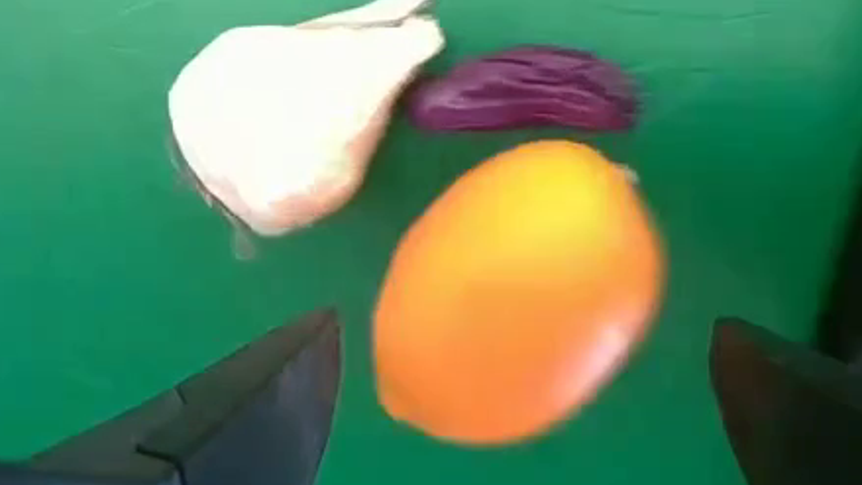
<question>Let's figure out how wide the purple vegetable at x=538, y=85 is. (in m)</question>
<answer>0.018 m</answer>
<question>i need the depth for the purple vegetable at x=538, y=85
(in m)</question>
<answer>0.150 m</answer>
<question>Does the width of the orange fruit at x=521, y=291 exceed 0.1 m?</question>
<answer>No</answer>
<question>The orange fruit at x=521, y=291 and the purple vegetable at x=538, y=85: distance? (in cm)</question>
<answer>5.3 cm</answer>
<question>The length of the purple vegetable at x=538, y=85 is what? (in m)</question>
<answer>0.051 m</answer>
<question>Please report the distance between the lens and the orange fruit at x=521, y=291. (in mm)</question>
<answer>123 mm</answer>
